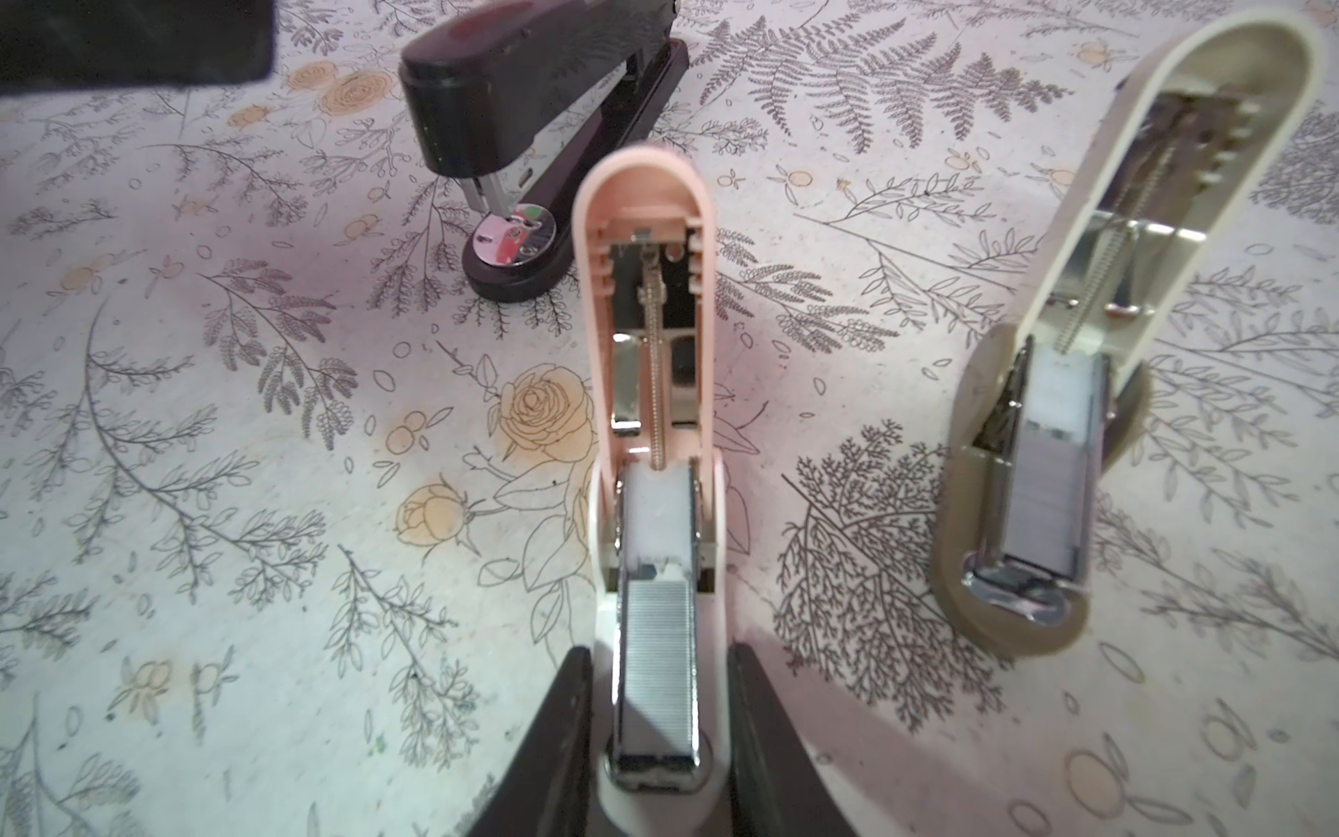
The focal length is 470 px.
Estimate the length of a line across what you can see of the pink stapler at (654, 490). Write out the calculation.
Real size ~ 2.8 cm
Opposite edges: (588, 492), (724, 489)
Size in the image = sqrt((724 - 588)**2 + (492 - 489)**2) = 136 px
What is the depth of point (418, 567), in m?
0.118
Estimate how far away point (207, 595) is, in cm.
11.9
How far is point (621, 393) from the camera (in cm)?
9.0
